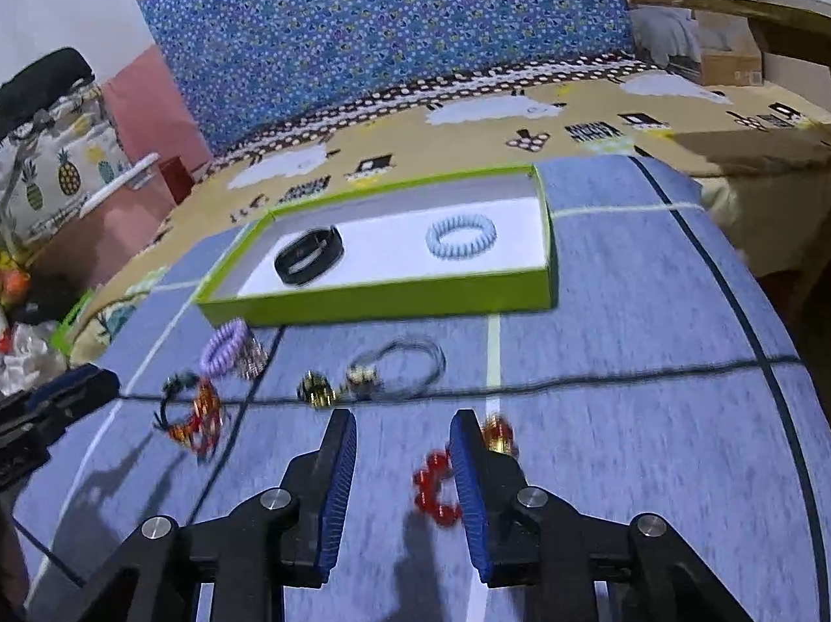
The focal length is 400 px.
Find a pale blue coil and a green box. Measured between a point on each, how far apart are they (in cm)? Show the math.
Pale blue coil: pixel (440, 248), depth ≈ 29.9 cm
Green box: pixel (520, 286), depth ≈ 22.5 cm
Difference in the image plane ≈ 5.2 cm
Depth difference = 29.9 - 22.5 = 7.4 cm
Total distance = √(difference in the image plane² + depth difference²) = √(5.2² + 7.4²) = 9.0 cm
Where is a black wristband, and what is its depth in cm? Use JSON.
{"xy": [321, 245], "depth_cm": 34.0}
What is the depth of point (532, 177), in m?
0.318
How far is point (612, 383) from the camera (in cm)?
18.0
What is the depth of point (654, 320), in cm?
19.7
